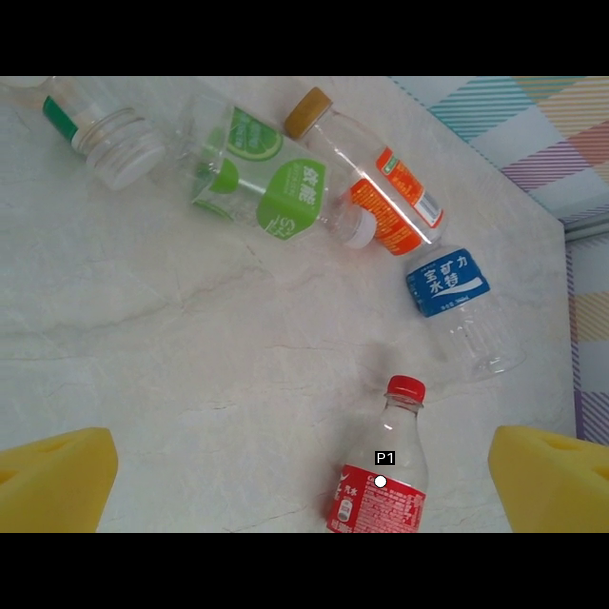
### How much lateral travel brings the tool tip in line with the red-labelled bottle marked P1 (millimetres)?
right by 56 millimetres

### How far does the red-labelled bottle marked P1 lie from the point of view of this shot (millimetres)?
256 millimetres

